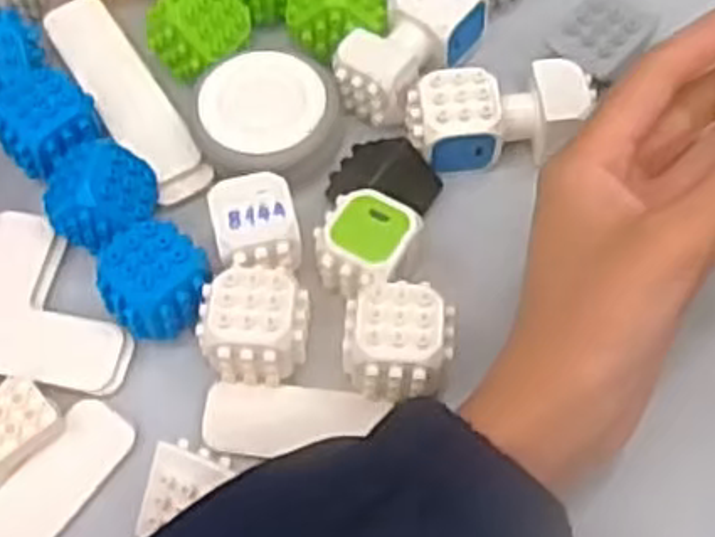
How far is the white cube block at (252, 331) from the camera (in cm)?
38.4
